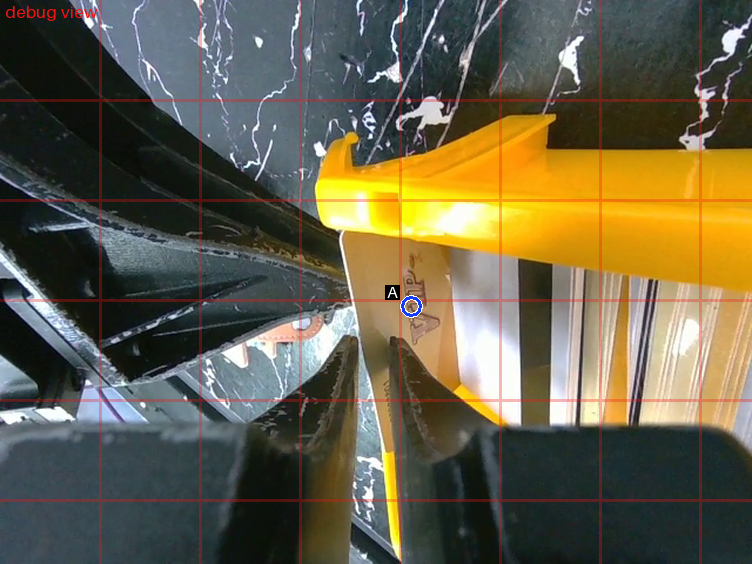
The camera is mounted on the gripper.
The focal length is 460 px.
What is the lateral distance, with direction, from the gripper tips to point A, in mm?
Right: 12 millimeters.
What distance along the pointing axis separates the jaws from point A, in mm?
9 millimeters.
